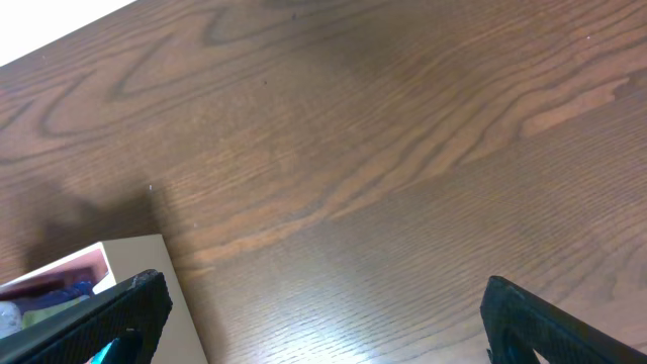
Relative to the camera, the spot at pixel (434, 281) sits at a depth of 34.2 centimetres.
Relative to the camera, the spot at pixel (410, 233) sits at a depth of 34.9 centimetres.
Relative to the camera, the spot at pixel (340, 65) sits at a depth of 37.5 centimetres.
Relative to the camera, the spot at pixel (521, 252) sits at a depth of 33.5 centimetres.
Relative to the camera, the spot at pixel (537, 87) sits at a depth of 34.8 centimetres.
